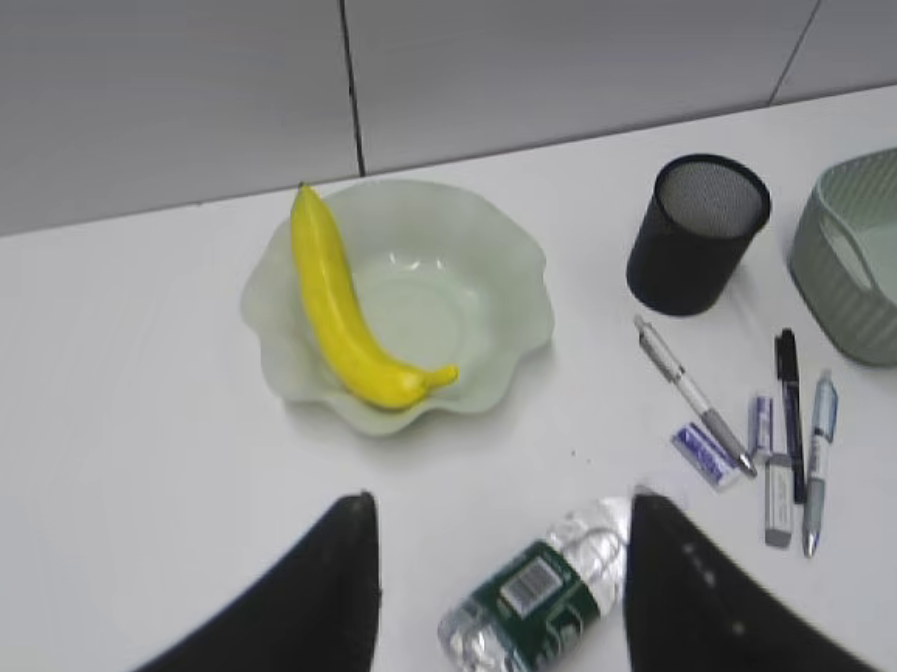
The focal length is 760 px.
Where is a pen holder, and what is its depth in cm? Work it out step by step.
Pixel: (699, 235)
Opposite edges: (672, 316), (726, 159)
Span in pixels = sqrt((726 - 672)^2 + (316 - 159)^2) = 166 px
Real span: about 12.2 cm
Depth = focal length * real span / span in pixels = 760 * 12.2 / 166 = 55.9 cm
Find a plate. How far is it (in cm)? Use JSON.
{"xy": [509, 334], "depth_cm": 55.3}
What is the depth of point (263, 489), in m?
0.510
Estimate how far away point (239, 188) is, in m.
0.630
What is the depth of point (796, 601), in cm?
48.9
